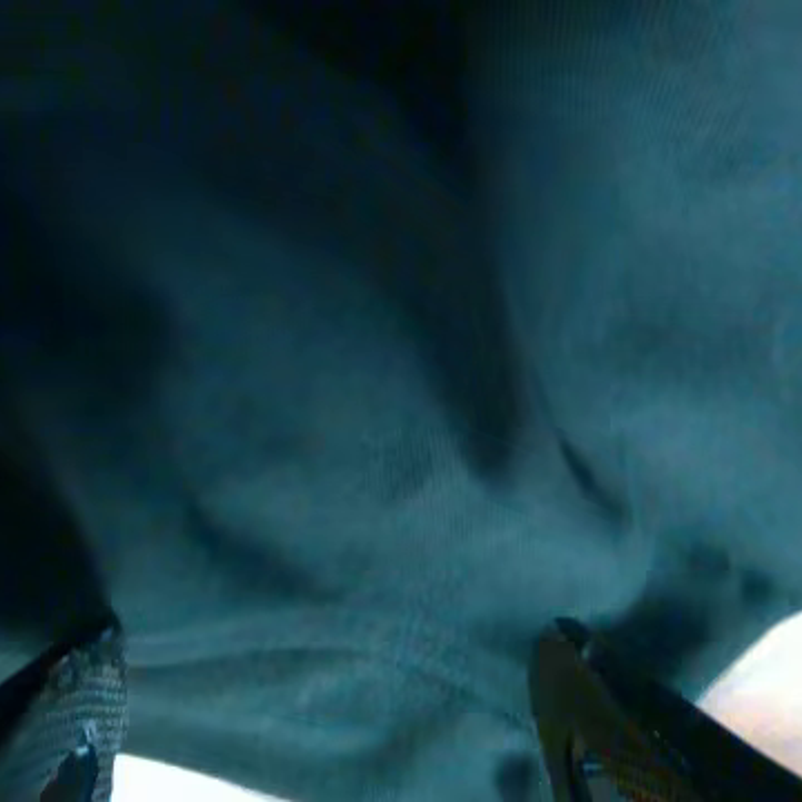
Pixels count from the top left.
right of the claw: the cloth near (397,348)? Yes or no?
yes
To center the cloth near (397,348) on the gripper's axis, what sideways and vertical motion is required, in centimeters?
Shift 1.2 cm right and 2.6 cm up.
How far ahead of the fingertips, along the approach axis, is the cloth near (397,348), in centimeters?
The cloth near (397,348): 4.5 cm.
